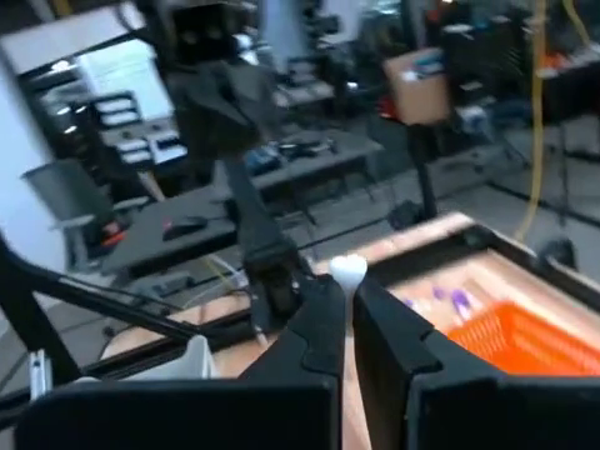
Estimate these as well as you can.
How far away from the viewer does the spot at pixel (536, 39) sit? Approx. 6.9 feet
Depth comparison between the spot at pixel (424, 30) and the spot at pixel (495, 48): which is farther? The spot at pixel (424, 30)
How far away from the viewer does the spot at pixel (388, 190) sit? Approx. 11.7 feet
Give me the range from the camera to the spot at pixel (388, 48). Approx. 11.3 feet
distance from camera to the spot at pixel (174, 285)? Approx. 10.1 feet
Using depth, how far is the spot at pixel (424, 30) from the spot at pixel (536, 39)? Approx. 4.7 feet
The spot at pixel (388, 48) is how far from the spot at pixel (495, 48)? Approx. 5.0 feet
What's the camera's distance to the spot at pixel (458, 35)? Approx. 6.6 feet
